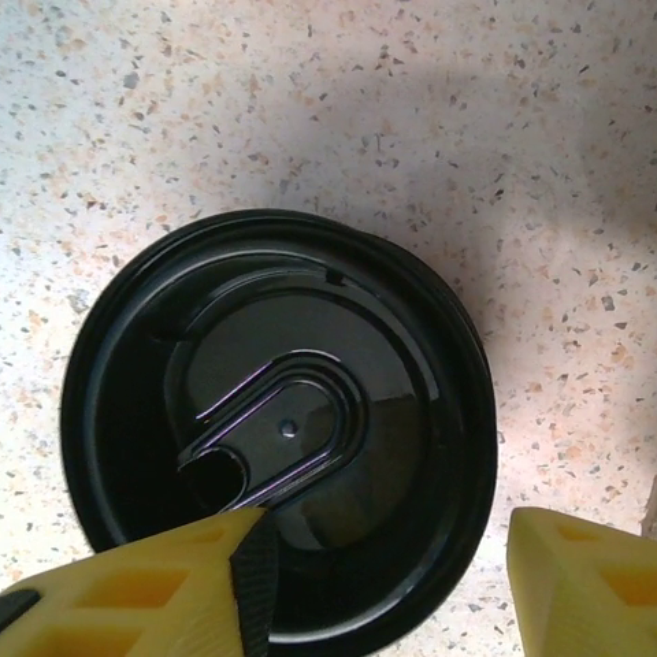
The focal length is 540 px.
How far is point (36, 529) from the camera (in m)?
0.20
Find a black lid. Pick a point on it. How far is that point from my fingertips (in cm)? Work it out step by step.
Where the fingertips would meet: at (389, 533), depth ≈ 9.3 cm
Black lid: at (279, 362), depth ≈ 11.9 cm
Ahead = object depth - fingertip depth = 11.9 - 9.3 = 2.6 cm
Right of the fingertips ≈ -2.4 cm
Down from the fingertips ≈ -2.8 cm
Straight-line distance = sqrt(ahead^2 + right^2 + down^2) = sqrt(2.6^2 + (-2.4)^2 + (-2.8)^2) = 4.5 cm
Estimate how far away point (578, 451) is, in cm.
16.7
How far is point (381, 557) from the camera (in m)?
0.11
